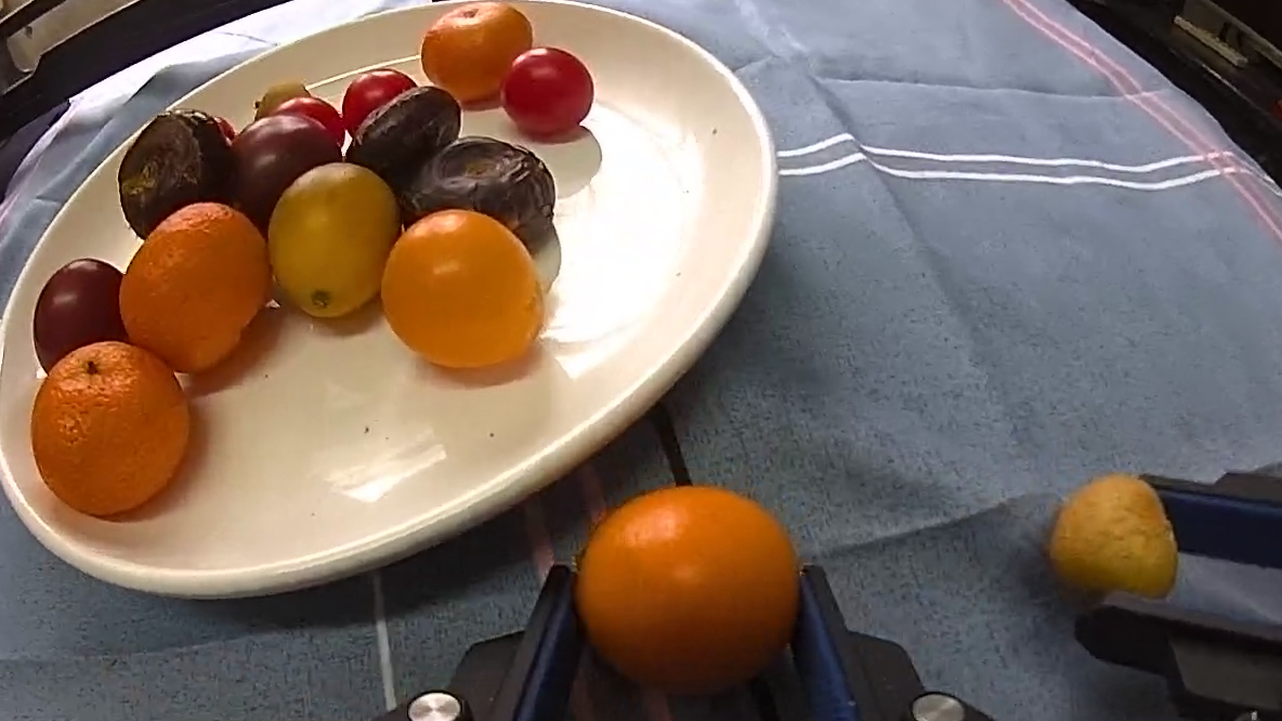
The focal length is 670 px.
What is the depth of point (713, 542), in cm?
10.3
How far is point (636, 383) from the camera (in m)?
0.119
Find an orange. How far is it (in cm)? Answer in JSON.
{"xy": [687, 588], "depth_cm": 10.0}
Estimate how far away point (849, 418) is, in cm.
15.5
